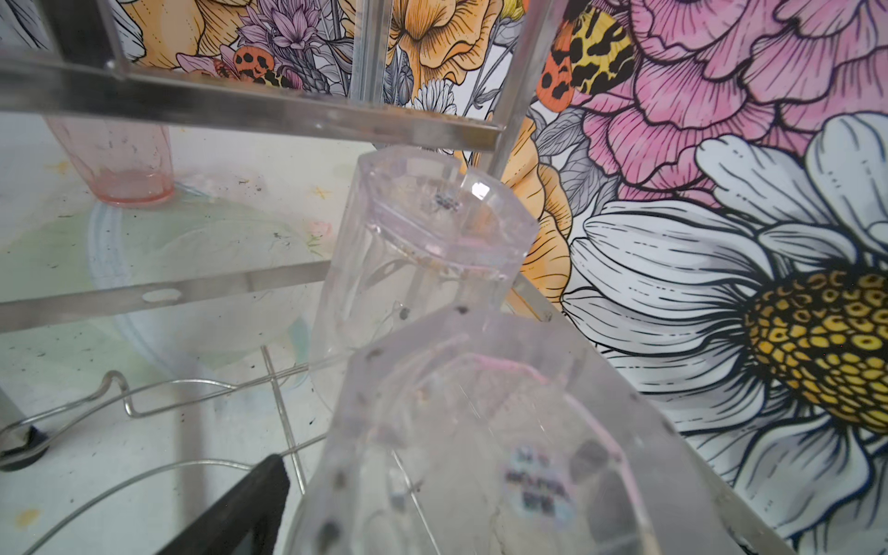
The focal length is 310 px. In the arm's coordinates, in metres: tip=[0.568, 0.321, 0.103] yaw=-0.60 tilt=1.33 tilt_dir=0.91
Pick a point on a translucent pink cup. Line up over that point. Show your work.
Translucent pink cup: pixel (118, 153)
Spot straight below the gripper: (384, 550)
Offset right in the image ≈ -0.235 m
Offset up in the image ≈ 0.207 m
Image right, in the arm's axes = (cos(yaw), sin(yaw)) = (cos(-0.60), sin(-0.60)) = (0.825, -0.565)
Image up, in the arm's axes = (-sin(yaw), cos(yaw)) = (0.565, 0.825)
Move = offset right × image right + offset up × image up = -0.235 × (0.825, -0.565) + 0.207 × (0.565, 0.825) = (-0.077, 0.304) m
Goal = tip + move = (0.568, 0.321) + (-0.077, 0.304) = (0.491, 0.625) m
Length of the move = √((-0.077)² + 0.304²) = 0.314 m
Already lined up (within 0.02 m)? 0.314 ≥ 0.02, so no
